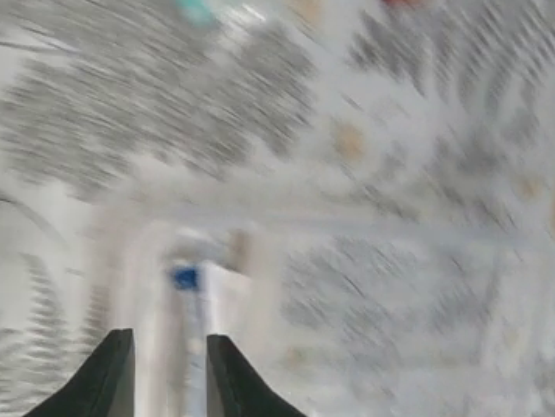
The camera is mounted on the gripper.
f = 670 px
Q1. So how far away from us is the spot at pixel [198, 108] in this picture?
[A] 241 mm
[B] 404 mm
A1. A

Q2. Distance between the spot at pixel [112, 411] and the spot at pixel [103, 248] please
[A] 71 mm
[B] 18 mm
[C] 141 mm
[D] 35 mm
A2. C

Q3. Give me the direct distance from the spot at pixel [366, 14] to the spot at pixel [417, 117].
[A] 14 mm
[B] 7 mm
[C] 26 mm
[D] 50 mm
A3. D

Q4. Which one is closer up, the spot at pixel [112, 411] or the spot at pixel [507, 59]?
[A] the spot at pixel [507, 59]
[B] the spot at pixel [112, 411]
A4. B

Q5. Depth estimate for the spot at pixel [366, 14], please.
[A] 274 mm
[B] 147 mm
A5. A

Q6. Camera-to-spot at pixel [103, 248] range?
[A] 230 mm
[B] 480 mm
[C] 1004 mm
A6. A

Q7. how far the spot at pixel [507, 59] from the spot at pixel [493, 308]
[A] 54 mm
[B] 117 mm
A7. B

